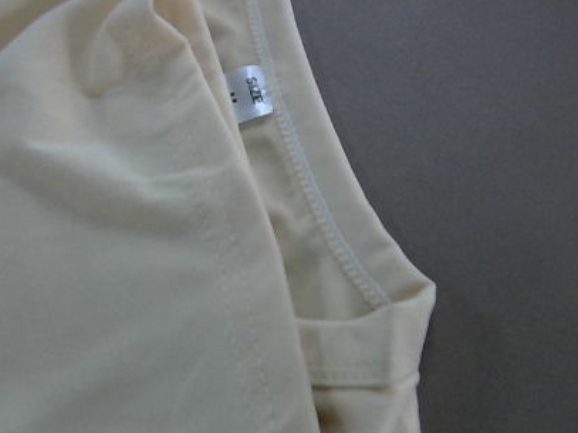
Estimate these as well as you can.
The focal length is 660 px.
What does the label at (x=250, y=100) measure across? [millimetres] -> around 12 millimetres
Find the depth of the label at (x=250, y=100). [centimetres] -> around 21.2 centimetres
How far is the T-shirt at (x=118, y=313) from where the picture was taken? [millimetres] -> around 187 millimetres
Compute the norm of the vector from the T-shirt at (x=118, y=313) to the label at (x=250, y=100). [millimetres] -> around 79 millimetres
